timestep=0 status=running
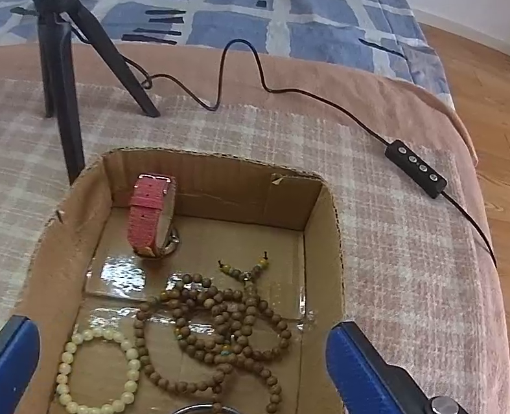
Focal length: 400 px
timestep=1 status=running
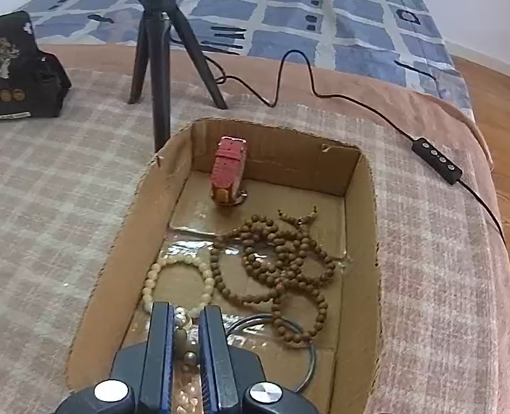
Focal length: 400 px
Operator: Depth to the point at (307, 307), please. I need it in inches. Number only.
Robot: 11.9
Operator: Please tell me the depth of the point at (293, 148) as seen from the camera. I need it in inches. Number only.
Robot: 14.2
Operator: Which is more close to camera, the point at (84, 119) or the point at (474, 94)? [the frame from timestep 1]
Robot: point at (84, 119)
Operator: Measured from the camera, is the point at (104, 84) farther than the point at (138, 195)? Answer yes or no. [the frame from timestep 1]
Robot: Yes.
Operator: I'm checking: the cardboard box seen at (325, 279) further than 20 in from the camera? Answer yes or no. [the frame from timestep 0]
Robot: No.
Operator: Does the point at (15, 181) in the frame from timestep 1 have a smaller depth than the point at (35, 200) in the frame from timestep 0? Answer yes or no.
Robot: No.
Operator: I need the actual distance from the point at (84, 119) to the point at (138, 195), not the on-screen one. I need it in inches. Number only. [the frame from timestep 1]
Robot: 8.6
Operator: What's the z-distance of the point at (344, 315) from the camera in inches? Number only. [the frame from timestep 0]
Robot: 8.3
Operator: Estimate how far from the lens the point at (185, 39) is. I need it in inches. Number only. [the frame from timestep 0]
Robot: 19.9
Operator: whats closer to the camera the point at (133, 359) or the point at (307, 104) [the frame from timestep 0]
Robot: point at (133, 359)
